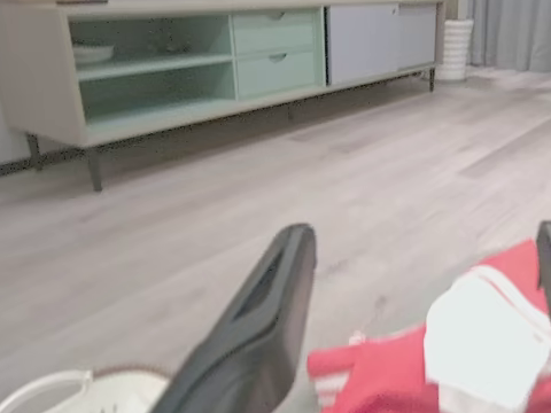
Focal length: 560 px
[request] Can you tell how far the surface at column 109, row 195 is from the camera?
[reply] 176.7 centimetres
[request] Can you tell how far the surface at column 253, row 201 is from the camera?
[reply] 165.7 centimetres
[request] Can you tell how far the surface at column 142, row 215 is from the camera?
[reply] 161.7 centimetres
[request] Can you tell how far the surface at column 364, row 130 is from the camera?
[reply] 229.1 centimetres
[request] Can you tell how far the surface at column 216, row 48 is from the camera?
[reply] 202.5 centimetres
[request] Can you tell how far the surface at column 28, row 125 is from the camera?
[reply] 186.7 centimetres
